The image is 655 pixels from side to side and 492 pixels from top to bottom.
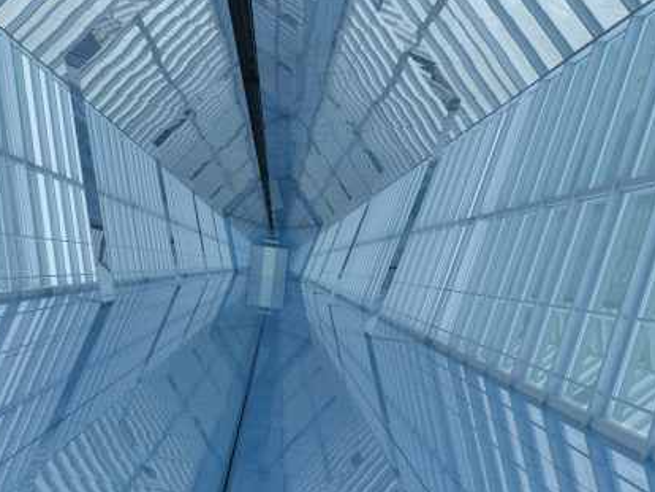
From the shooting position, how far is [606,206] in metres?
14.9

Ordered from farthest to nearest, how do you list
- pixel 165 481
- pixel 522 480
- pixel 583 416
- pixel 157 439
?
pixel 583 416 > pixel 522 480 > pixel 157 439 > pixel 165 481

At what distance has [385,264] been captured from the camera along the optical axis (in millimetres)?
42902

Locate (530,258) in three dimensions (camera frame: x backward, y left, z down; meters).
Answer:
(-18.92, -2.65, 0.08)

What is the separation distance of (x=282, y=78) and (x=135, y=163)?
24.7m

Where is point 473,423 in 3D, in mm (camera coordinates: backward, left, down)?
(-11733, -1128, 1303)

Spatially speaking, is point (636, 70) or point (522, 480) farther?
point (636, 70)

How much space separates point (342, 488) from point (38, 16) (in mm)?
14513

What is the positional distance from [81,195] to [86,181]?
50 cm

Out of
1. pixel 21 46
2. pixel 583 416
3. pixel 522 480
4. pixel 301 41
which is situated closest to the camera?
pixel 522 480

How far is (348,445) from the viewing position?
9106 mm

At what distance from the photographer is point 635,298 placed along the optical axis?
12919 millimetres

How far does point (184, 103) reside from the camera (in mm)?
27171

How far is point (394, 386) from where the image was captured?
47.3ft

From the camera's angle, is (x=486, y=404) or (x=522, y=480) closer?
(x=522, y=480)

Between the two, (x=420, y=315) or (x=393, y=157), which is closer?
(x=420, y=315)

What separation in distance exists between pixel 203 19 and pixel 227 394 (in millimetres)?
5802

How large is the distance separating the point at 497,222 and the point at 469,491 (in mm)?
15302

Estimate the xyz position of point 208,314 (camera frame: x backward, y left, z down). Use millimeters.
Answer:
(-25772, 2186, 1169)

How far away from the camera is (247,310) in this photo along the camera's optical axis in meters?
30.0

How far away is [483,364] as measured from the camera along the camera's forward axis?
19358 mm

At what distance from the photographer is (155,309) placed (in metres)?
24.9

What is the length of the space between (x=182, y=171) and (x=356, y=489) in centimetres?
5184
